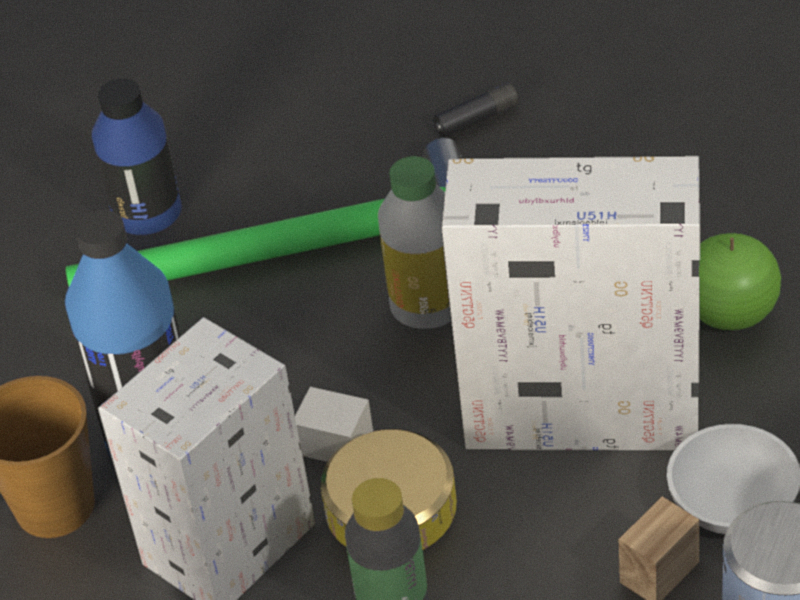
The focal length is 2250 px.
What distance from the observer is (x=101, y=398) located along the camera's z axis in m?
1.455

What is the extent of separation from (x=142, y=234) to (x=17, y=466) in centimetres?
30.5

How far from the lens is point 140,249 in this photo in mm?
1648

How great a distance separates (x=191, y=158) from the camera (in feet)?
5.617

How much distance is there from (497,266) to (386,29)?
48.5cm

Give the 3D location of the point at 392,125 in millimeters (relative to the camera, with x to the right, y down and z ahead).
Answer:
(-6, -133, 1717)

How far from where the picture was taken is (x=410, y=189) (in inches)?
58.54

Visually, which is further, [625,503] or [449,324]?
[449,324]

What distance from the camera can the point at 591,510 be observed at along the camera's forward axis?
144.3 cm

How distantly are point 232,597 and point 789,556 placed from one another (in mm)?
363

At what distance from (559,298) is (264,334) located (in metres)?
0.280

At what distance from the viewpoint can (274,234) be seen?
5.287 feet

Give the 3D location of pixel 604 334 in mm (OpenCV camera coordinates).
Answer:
(127, 21, 1396)

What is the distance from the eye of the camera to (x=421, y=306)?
5.089ft

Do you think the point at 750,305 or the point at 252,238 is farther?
the point at 252,238

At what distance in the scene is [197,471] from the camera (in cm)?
132.0

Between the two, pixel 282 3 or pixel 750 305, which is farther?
pixel 282 3
